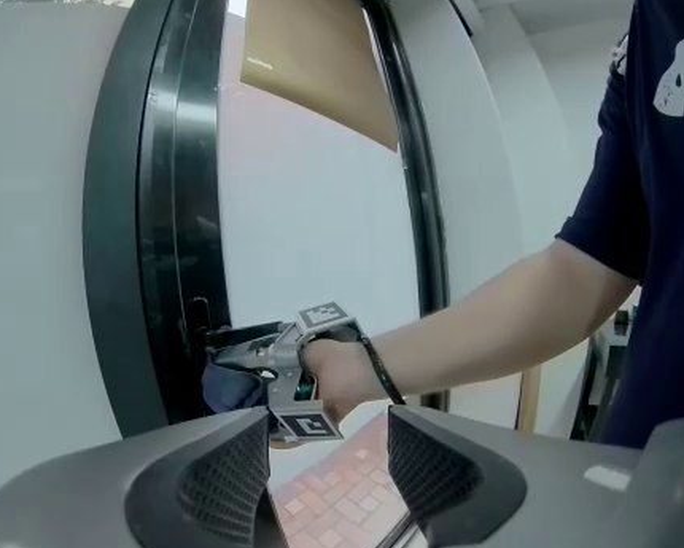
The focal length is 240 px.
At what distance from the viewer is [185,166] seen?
289 millimetres

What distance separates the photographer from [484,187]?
0.797 metres

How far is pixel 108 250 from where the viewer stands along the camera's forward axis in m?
0.194

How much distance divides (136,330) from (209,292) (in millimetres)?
117

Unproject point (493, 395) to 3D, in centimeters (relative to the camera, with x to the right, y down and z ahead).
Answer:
(62.4, 47.6, 81.8)

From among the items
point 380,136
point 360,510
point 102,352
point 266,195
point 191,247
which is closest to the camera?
point 102,352

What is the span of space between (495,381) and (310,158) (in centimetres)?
100.1

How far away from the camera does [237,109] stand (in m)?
0.382

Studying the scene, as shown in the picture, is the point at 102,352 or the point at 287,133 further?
the point at 287,133

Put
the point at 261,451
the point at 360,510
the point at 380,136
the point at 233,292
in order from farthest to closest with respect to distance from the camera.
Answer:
the point at 360,510 → the point at 380,136 → the point at 233,292 → the point at 261,451

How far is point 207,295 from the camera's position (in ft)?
1.016

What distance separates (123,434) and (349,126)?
0.778 meters

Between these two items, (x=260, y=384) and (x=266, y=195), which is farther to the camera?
(x=266, y=195)

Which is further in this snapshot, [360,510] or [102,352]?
[360,510]

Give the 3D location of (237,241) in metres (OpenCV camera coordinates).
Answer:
(-0.171, -0.056, 0.375)

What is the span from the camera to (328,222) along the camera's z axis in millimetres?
538

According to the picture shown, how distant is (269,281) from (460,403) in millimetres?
974

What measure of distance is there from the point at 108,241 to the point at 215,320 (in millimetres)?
175

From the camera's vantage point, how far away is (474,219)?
2.713 ft

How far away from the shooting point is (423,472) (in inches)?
2.44

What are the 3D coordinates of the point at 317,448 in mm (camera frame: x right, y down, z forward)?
(-49, 382, 445)

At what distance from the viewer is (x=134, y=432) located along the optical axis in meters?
0.184

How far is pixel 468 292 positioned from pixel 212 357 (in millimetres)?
868
